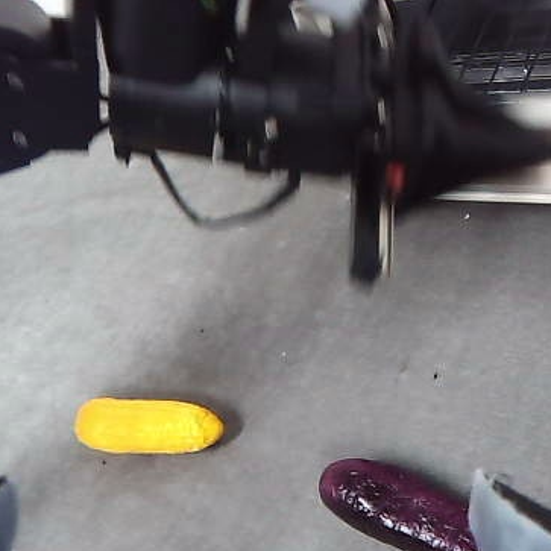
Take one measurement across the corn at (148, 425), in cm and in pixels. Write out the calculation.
Real span ≈ 4.1 cm
Opposite edges: (148, 399), (148, 453)
Span in the image = 453 − 399 = 54 px
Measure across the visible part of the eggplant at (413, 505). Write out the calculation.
Real span ≈ 4.3 cm
Opposite edges: (396, 546), (425, 480)
Span in the image = √((425 − 396)² + (546 − 480)²) = 72 px
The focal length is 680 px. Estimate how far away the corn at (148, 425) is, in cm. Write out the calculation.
Depth = focal length × real span / span in the image = 680 × 4.1 / 54 = 51.6 cm
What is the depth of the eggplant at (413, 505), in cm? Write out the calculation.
Depth = focal length × real span / span in the image = 680 × 4.3 / 72 = 40.6 cm
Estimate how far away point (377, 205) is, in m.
0.29
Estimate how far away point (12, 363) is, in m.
0.69
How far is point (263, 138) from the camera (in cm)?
28.0
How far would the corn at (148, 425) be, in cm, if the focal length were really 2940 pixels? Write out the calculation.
Depth = focal length × real span / span in the image = 2940 × 4.1 / 54 = 223.2 cm
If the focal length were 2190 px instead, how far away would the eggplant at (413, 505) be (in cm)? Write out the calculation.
Depth = focal length × real span / span in the image = 2190 × 4.3 / 72 = 130.8 cm
